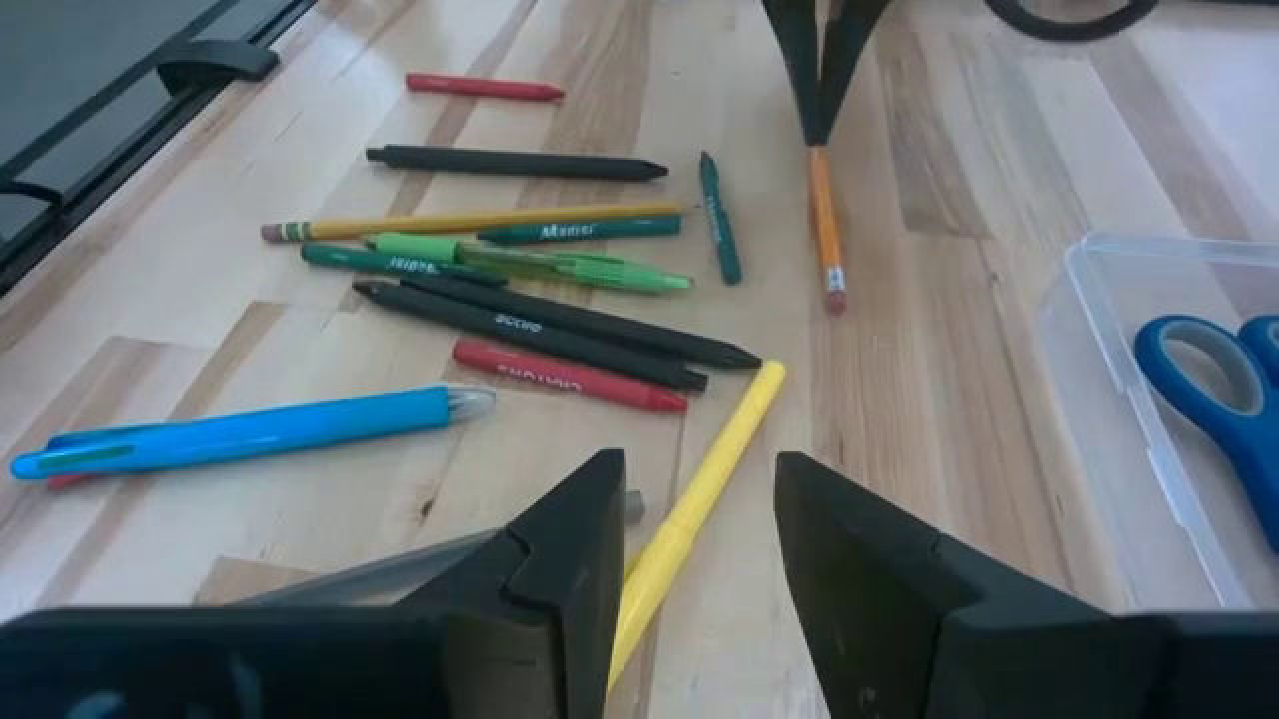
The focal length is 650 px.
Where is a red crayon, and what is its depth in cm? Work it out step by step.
Location: (570, 376)
Endpoints: (454, 349), (687, 408)
Size in the image = sqrt((687 - 454)^2 + (408 - 349)^2) = 240 px
True size: about 8.8 cm
Distance from the camera = focal length * true size / size in the image = 650 * 8.8 / 240 = 23.8 cm
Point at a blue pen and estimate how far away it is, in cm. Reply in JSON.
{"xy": [260, 430], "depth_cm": 20.9}
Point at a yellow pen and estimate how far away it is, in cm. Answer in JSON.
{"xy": [690, 524], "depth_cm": 19.7}
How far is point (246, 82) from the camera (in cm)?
36.3
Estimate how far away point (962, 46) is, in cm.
40.8
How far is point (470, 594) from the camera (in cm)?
6.0
